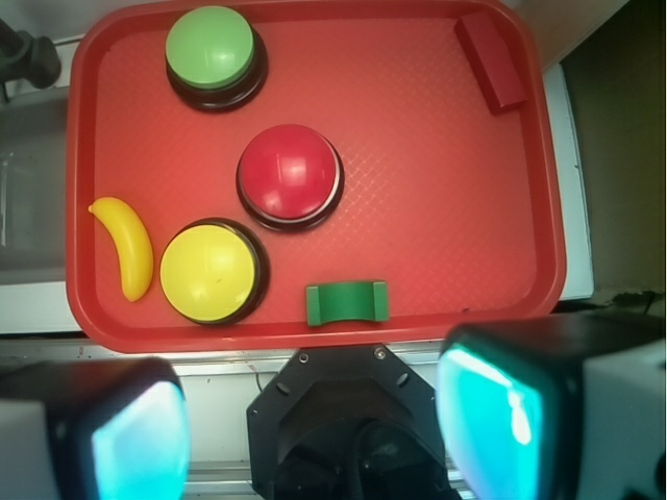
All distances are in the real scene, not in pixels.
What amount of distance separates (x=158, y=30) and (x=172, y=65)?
71 millimetres

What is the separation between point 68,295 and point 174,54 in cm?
20.8

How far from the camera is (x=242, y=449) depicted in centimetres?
27.5

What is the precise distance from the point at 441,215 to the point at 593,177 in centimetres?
14.8

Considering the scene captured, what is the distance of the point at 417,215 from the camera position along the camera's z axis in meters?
0.29

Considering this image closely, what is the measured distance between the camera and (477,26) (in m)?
0.29

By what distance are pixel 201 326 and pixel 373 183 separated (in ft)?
0.61

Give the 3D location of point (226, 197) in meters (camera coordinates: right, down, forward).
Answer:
(-0.075, -0.048, 0.285)

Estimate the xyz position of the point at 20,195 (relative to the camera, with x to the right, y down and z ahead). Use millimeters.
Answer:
(-264, -53, 284)

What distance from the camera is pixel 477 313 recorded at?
284mm

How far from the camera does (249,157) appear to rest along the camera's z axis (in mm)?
252

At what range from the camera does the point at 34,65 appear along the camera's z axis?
0.27 m

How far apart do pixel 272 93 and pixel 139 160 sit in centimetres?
12.7

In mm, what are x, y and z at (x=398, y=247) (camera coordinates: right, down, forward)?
(68, -6, 287)

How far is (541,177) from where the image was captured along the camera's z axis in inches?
11.27

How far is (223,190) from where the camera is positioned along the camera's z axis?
28.6cm

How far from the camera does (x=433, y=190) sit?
11.43 inches

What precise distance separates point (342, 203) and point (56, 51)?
307 millimetres
